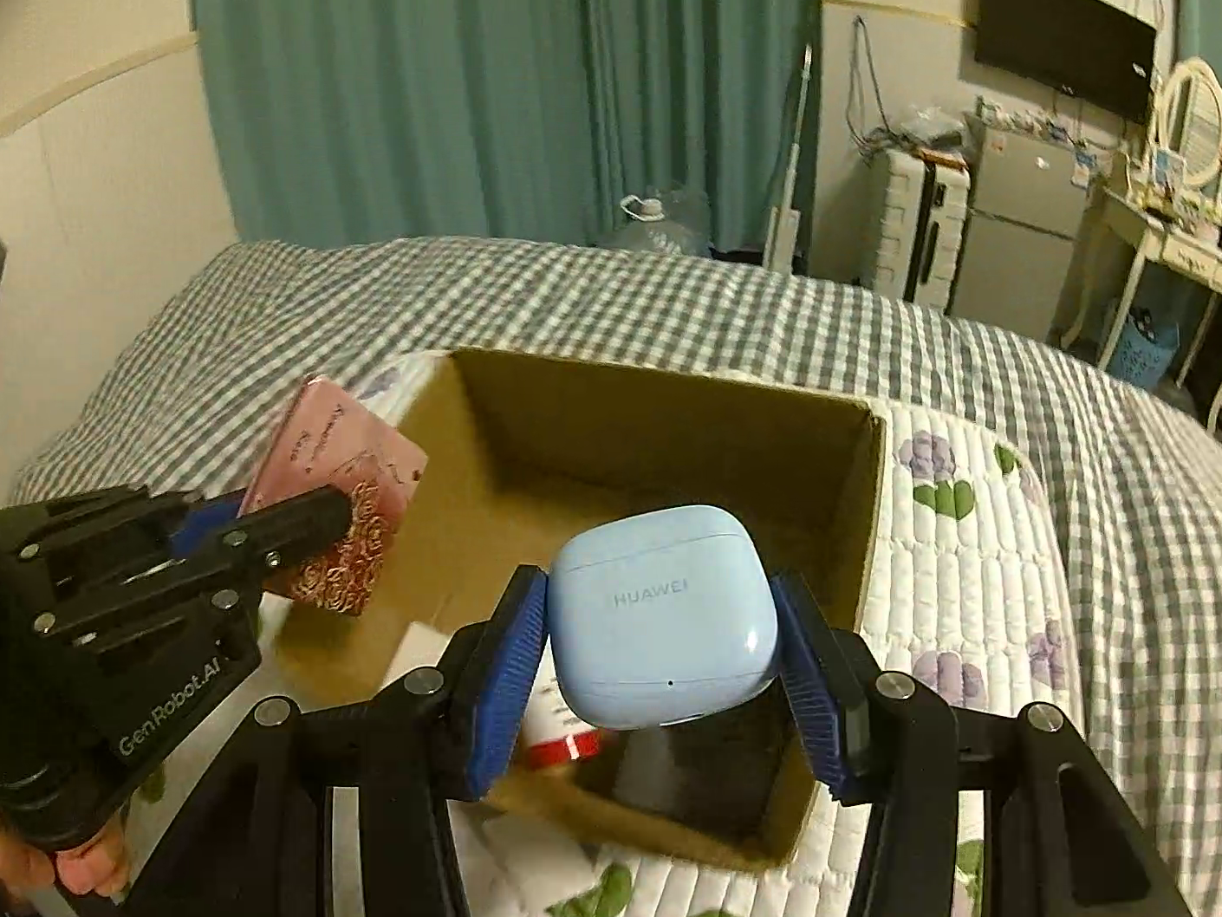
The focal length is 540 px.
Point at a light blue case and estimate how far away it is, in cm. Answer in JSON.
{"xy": [658, 603], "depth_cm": 10.3}
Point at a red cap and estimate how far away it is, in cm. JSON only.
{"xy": [585, 744], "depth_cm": 21.5}
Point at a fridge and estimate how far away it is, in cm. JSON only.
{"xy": [1029, 197], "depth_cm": 122.9}
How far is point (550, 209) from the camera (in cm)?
180.9
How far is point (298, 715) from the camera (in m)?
0.063
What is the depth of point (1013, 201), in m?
1.257
